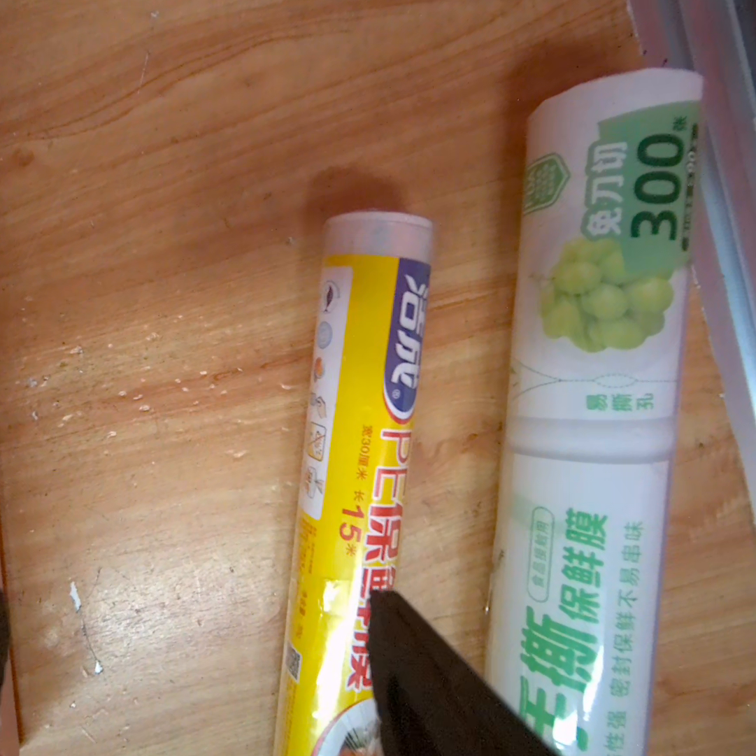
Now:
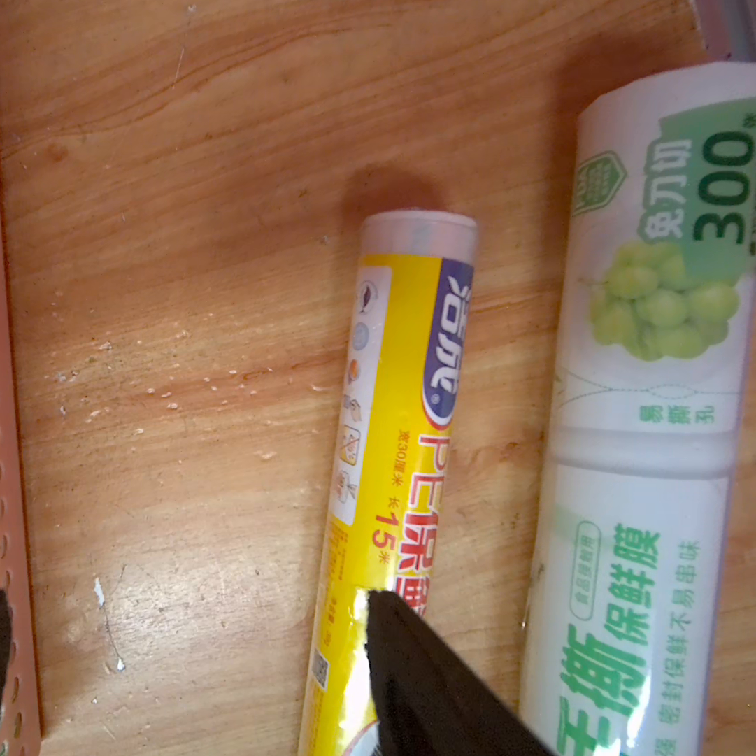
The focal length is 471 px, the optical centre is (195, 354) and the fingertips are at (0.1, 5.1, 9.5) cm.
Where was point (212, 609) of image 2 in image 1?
[188, 608]
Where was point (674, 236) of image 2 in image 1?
[613, 233]
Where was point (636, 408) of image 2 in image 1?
[583, 397]
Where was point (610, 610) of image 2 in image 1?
[564, 591]
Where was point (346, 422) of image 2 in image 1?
[313, 419]
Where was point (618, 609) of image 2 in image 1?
[571, 590]
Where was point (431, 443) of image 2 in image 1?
[393, 436]
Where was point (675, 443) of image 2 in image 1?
[619, 429]
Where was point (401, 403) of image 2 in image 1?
[364, 399]
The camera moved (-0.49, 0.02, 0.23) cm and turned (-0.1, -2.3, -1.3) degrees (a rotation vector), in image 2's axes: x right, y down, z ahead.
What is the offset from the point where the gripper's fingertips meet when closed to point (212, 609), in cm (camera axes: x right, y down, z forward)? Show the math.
Match in image 1: (188, 608)
Lens distortion: small
Without the rotation = (188, 608) rotated by (0.1, 2.3, 1.3) degrees = (201, 607)
Shift in x = 201 − 212 = -11 px
Pixels from centre = 201 − 195 = 6 px
Depth = (focal length × move right − pixels from centre × move ahead) ÷ shift = (471 × (-0.49) − 6 × 0.23) ÷ (-11) = (-230.79 − 1.38) ÷ (-11) = -232.17 ÷ (-11) = 21.1 cm
Right of the camera ≈ 0.8 cm
Down from the camera ≈ 10.7 cm
From the fingertips = (right, down, depth) − fingertips = (0.8, 10.7, 21.1) − (0.1, 5.1, 9.5) = (0.7, 5.6, 11.6) cm
Between the fingers? no
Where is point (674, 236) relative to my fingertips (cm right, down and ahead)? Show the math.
Match in image 1: (613, 233)
Lens distortion: small
Without the rotation = (613, 233) rotated by (0.1, 2.3, 1.3) degrees = (651, 238)
Shift in x = 651 − 674 = -23 px
Pixels from centre = 651 − 195 = 456 px
Depth = (focal length × move right − pixels from centre × move ahead) ÷ shift = (471 × (-0.49) − 456 × 0.23) ÷ (-23) = (-230.79 − 104.88) ÷ (-23) = -335.67 ÷ (-23) = 14.6 cm
Right of the camera ≈ 14.9 cm
Down from the camera ≈ -3.4 cm
From the fingertips = (right, down, depth) − fingertips = (14.9, -3.4, 14.6) − (0.1, 5.1, 9.5) = (14.8, -8.5, 5.1) cm
Between the fingers? no
